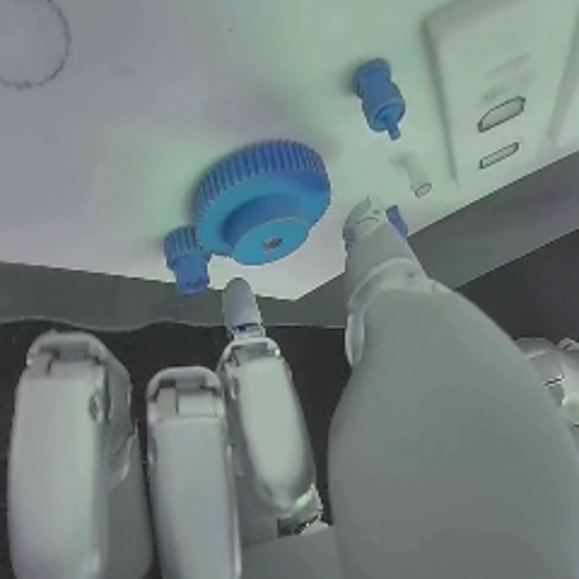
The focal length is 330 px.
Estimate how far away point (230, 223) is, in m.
0.123
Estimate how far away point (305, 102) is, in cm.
9.9
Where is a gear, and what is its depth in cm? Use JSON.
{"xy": [264, 201], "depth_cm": 11.8}
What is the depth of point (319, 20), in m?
0.073
